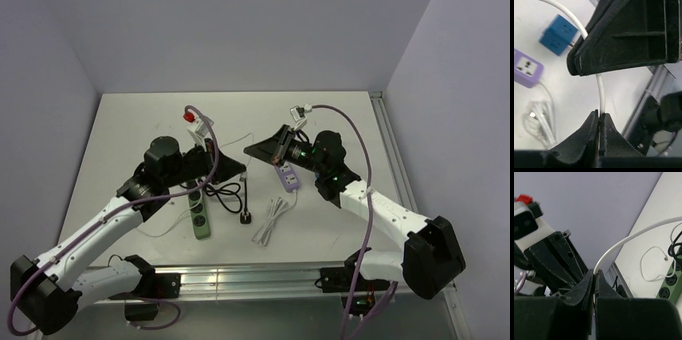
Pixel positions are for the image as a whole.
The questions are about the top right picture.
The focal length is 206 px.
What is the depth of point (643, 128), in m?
0.568
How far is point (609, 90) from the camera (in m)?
0.562
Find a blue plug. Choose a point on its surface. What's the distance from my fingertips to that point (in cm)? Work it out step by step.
Where the fingertips would meet: at (601, 116), depth: about 14.9 cm
Blue plug: at (559, 33), depth: about 45.0 cm
Forward = object depth - fingertip depth = 45.0 - 14.9 = 30.1 cm
Right of the fingertips: about -10.5 cm
Down from the fingertips: about -14.7 cm
Straight-line distance = sqrt(forward^2 + right^2 + down^2) = sqrt(30.1^2 + (-10.5)^2 + (-14.7)^2) = 35.1 cm
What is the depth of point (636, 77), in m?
0.663
